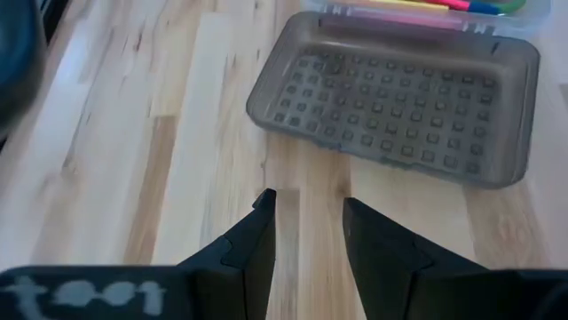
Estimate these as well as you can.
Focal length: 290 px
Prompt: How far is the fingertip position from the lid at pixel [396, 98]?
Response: It's 8.0 in.

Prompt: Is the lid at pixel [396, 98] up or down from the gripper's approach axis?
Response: The gripper should go up.

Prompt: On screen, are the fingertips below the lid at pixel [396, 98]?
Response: Yes.

